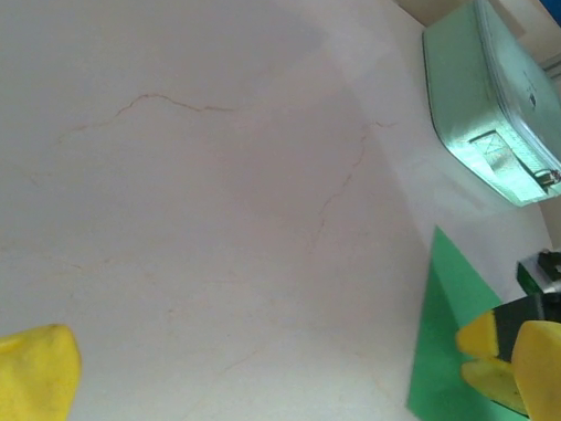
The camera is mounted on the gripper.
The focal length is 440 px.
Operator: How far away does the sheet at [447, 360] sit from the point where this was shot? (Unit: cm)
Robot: Approximately 38.4 cm.
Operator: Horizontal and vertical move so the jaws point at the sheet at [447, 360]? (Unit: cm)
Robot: 13.9 cm right, then 23.6 cm down.
